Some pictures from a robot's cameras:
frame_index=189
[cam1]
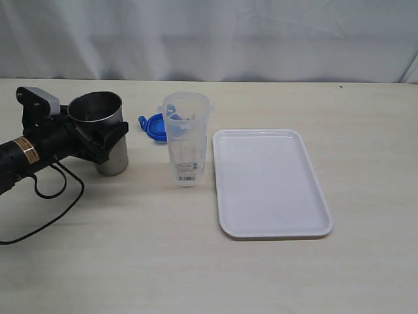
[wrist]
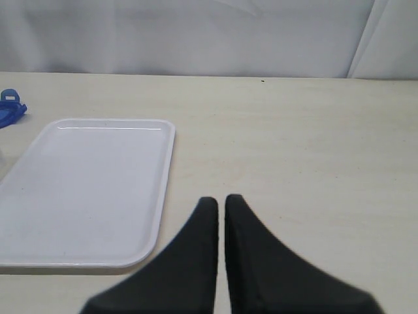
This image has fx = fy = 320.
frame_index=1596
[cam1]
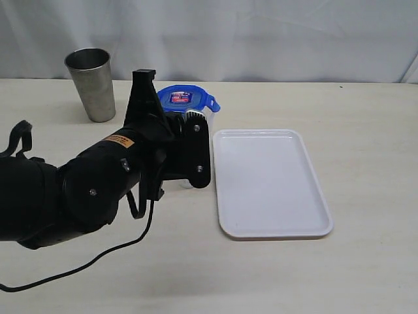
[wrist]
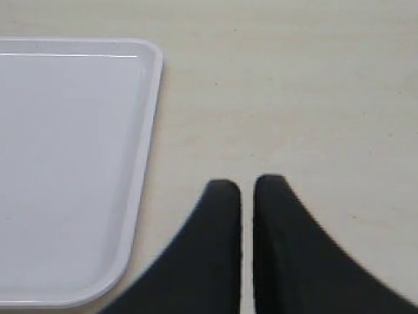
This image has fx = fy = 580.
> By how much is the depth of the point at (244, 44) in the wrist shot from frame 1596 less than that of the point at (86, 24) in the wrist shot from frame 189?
11.1 centimetres
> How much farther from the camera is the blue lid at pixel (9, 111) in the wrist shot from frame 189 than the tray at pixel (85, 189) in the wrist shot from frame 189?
12.4 centimetres
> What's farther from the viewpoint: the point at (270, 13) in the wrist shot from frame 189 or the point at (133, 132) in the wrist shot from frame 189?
the point at (270, 13) in the wrist shot from frame 189
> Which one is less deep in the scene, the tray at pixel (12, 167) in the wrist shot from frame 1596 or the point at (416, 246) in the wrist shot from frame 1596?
the point at (416, 246) in the wrist shot from frame 1596
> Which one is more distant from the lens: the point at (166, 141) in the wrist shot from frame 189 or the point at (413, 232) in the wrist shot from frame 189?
the point at (166, 141) in the wrist shot from frame 189
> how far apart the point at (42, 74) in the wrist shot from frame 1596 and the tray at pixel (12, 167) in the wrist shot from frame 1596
11.1 centimetres
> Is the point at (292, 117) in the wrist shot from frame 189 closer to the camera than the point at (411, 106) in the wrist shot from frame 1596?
nope
